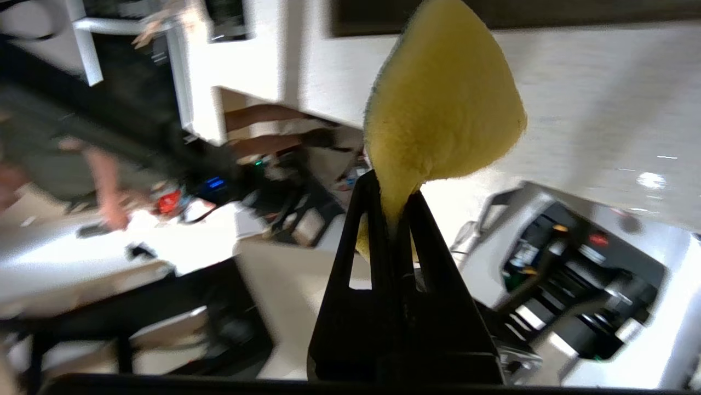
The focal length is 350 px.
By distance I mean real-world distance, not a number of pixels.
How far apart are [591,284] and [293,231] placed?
72.9 centimetres

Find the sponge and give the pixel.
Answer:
[443, 110]

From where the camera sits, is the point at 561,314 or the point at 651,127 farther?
the point at 561,314

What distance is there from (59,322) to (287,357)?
157mm

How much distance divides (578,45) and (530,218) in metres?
0.83

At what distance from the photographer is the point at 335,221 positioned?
0.56m

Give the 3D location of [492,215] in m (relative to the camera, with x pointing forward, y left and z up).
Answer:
(1.047, -0.416, -0.054)

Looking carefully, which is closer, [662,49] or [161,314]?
[662,49]

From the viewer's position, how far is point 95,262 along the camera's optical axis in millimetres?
2957

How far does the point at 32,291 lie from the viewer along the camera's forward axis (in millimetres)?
2743

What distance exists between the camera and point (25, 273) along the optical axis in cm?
274.1

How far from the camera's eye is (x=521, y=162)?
25.5 centimetres

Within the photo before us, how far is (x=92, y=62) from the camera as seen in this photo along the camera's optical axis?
3.734 feet

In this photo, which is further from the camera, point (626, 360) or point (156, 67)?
point (156, 67)

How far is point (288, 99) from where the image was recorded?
23.19 inches

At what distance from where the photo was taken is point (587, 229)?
82.5cm

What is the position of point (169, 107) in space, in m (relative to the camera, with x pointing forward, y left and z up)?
(1.317, 0.683, 0.333)

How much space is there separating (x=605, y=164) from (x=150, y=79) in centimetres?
139.3
